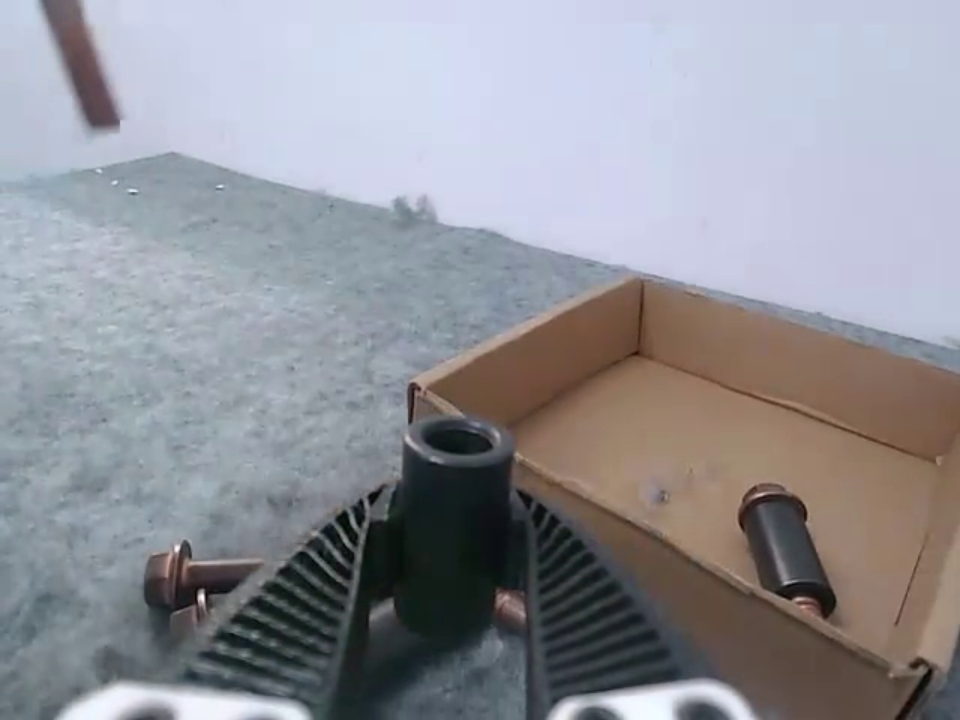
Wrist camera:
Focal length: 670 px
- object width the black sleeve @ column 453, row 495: 1.9 cm
